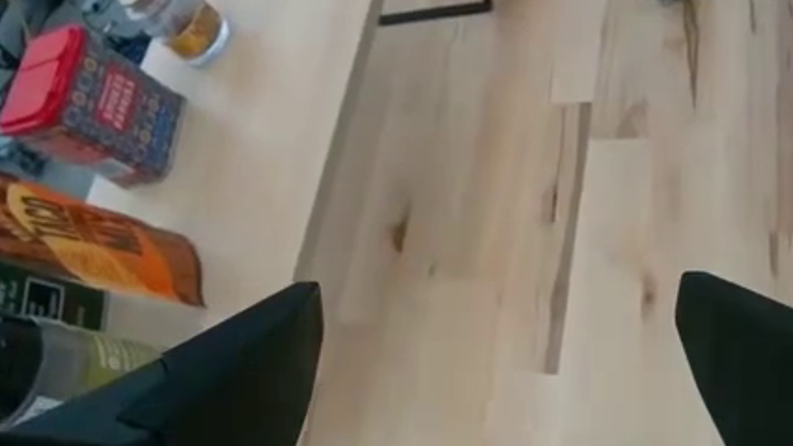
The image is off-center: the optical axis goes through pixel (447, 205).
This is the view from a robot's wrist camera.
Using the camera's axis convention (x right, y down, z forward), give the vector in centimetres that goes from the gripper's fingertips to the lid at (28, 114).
-23.4, -6.8, 21.0
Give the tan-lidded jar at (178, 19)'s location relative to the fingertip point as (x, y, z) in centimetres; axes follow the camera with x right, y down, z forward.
-18.0, -13.7, 27.1
